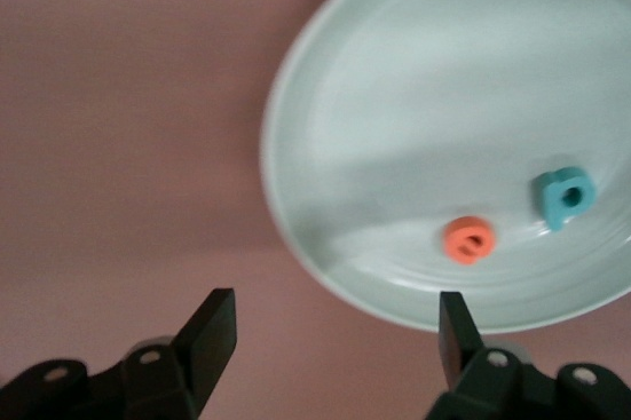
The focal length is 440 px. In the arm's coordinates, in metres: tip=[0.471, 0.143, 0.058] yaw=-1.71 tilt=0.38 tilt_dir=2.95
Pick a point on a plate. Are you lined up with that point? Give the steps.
Plate: at (522, 42)
Going straight down, the gripper lands at: (347, 213)
Error right in the picture ≈ 0.073 m
Error up in the picture ≈ 0.082 m
Picture right, in the arm's axes = (cos(yaw), sin(yaw)) = (cos(-1.71), sin(-1.71)) = (-0.139, -0.990)
Picture up, in the arm's axes = (-sin(yaw), cos(yaw)) = (0.990, -0.139)
Move = error right × picture right + error up × picture up = 0.073 × (-0.139, -0.990) + 0.082 × (0.990, -0.139) = (0.071, -0.084) m
Goal = tip + move = (0.471, 0.143) + (0.071, -0.084) = (0.542, 0.059) m
Length of the move = √(0.071² + (-0.084)²) = 0.110 m
Lined up (within 0.02 m)? 0.110 ≥ 0.02, so no
